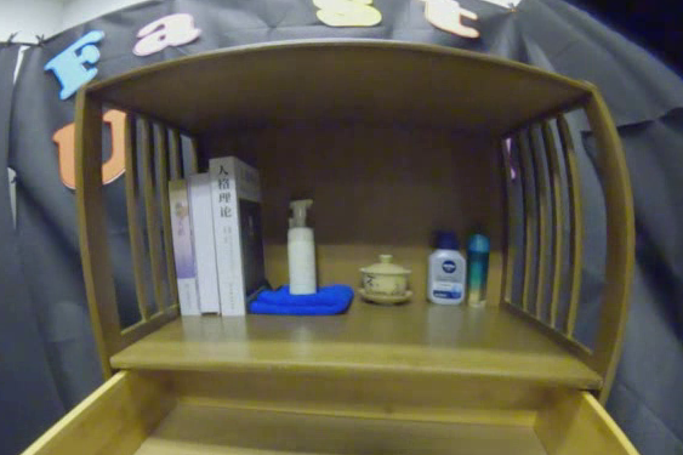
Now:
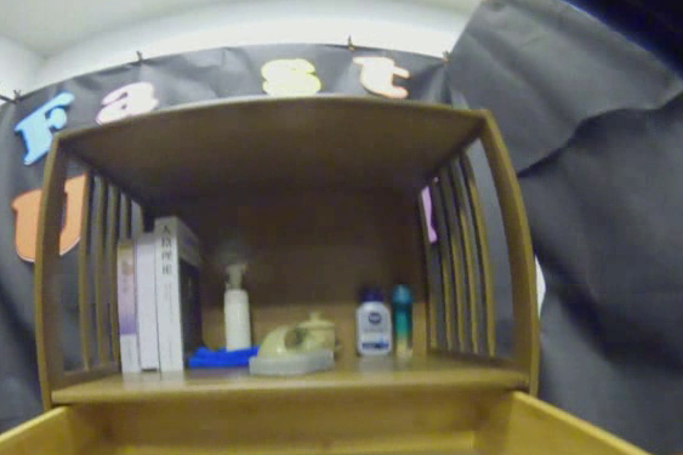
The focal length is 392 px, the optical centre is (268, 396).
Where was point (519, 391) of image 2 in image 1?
[590, 392]
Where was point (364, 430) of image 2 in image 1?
[427, 398]
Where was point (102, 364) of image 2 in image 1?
[160, 310]
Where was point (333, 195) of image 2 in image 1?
[408, 130]
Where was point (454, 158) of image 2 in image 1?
[549, 118]
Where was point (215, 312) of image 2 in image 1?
[278, 248]
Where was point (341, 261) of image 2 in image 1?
[417, 202]
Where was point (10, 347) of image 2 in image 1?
[64, 276]
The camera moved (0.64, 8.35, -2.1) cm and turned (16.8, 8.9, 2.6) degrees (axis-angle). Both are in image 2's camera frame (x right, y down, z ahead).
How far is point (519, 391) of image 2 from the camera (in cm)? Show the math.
Match in image 1: (590, 392)
Lens distortion: too large to triangulate
Depth ≈ 36.2 cm
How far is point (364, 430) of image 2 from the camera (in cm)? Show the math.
Match in image 1: (427, 398)
Lens distortion: too large to triangulate
Depth ≈ 48.5 cm
